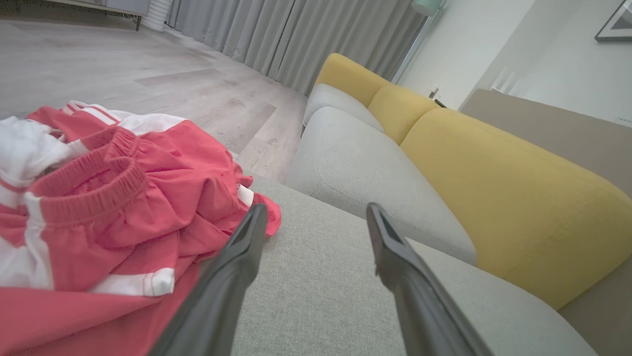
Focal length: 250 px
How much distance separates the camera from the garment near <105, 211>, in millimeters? Roughly 138 mm.
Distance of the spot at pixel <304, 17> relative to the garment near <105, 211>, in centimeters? Roughly 365.9 cm.
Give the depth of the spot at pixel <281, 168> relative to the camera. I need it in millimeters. Roughly 1320 mm.
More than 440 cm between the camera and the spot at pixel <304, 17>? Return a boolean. False
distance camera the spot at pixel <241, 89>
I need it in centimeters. Roughly 226.3 cm.
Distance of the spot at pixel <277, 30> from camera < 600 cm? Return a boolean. True
